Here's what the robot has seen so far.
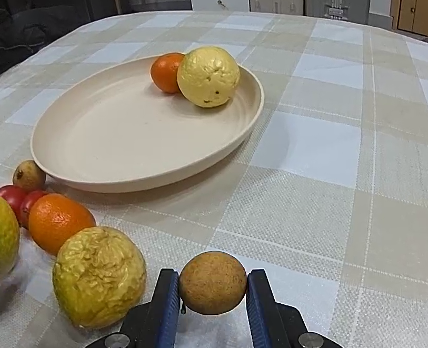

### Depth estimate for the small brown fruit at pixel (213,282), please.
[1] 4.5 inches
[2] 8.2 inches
1

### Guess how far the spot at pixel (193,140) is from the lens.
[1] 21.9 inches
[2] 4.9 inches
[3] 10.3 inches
3

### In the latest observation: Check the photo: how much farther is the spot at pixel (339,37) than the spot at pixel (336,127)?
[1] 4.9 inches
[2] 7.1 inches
2

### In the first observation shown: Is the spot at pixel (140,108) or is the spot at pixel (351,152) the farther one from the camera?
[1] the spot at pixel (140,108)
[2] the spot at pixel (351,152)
1

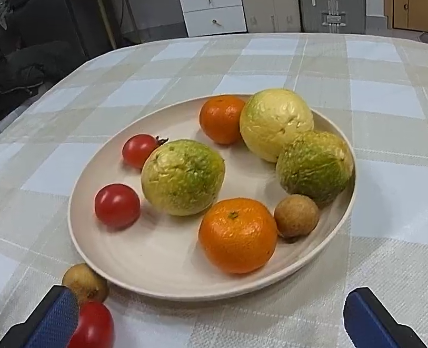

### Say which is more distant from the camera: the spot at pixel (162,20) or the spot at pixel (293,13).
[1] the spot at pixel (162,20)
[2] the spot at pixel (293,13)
1

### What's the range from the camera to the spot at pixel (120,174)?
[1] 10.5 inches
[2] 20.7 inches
1

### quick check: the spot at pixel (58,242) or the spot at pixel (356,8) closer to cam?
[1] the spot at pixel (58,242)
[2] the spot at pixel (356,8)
1

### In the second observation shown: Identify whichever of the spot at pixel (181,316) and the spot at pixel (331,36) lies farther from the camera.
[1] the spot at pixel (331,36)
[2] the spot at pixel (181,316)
1

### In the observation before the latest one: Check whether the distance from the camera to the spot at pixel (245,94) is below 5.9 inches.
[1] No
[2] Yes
1

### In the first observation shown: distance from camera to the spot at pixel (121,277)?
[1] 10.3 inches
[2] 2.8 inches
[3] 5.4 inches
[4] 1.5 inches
3

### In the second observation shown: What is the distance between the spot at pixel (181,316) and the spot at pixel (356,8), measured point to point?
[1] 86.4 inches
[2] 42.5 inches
1

